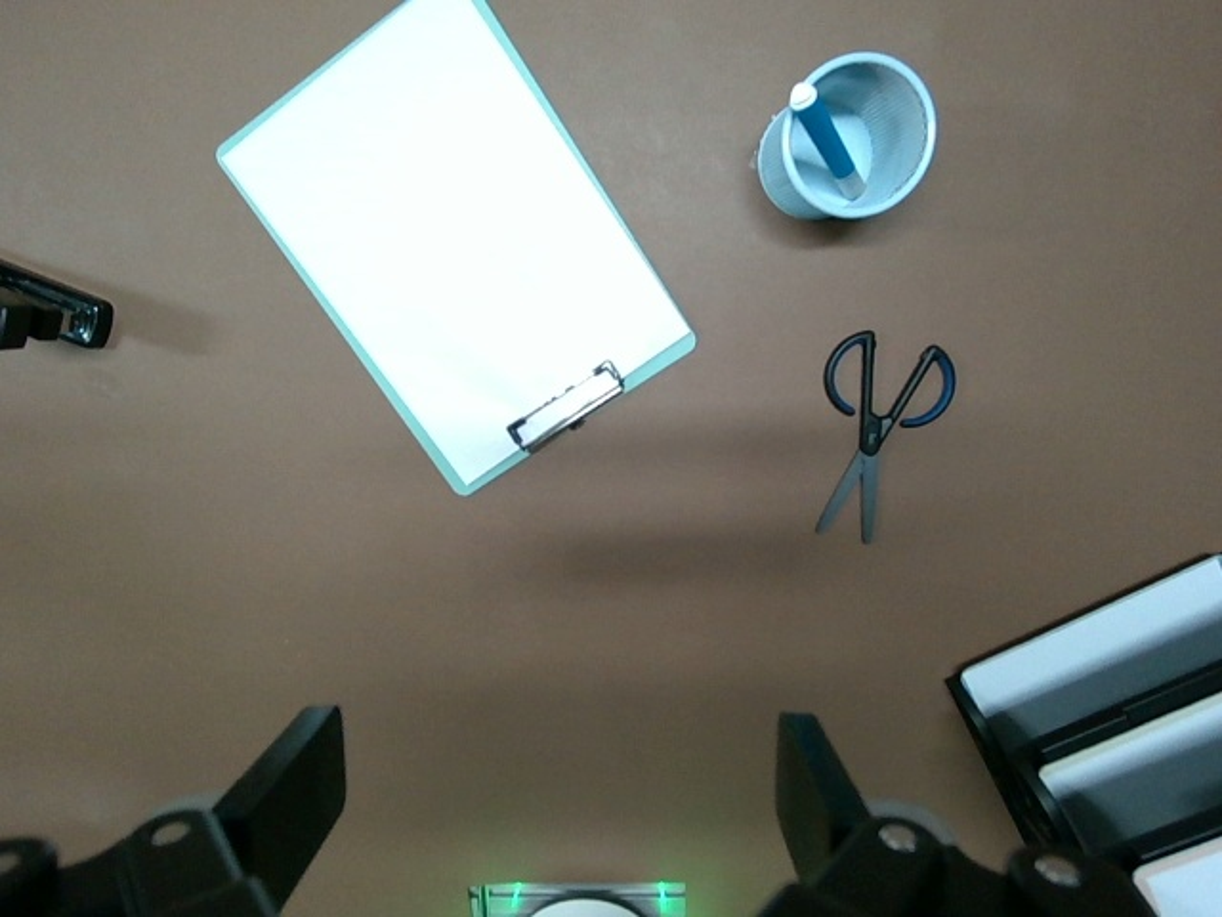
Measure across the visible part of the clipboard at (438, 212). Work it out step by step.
Physical size ≈ 31.2 cm
Edge pixels: (335, 57), (580, 424)
Apparent size = √((580 - 335)² + (424 - 57)²) = 441 px
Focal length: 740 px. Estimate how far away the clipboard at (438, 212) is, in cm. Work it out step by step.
Depth = focal length × physical size / apparent size = 740 × 31.2 / 441 = 52.4 cm
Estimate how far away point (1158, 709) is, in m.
0.489
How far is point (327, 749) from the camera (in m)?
0.141
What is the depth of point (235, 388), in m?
0.571
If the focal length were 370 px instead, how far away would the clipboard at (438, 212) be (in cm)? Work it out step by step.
Depth = focal length × physical size / apparent size = 370 × 31.2 / 441 = 26.2 cm
